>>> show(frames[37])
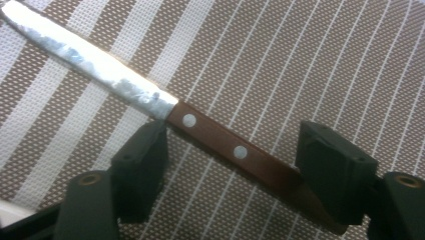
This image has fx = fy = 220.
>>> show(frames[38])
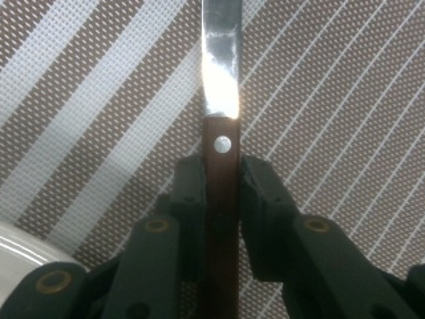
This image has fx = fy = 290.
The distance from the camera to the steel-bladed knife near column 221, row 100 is 9 centimeters.
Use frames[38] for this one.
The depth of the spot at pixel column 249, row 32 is 11 centimeters.
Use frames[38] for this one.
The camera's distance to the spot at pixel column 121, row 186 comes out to 11 centimeters.
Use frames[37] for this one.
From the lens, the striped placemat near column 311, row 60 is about 12 centimeters away.
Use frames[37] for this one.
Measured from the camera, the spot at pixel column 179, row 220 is 11 centimeters away.
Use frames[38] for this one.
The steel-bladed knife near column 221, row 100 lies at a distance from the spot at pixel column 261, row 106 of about 3 centimeters.
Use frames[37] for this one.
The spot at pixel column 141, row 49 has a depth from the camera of 11 centimeters.
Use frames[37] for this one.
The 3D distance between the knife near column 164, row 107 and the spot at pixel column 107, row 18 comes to 6 centimeters.
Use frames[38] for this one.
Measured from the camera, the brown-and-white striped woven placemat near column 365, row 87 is 13 centimeters away.
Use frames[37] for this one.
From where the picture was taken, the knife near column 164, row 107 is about 11 centimeters away.
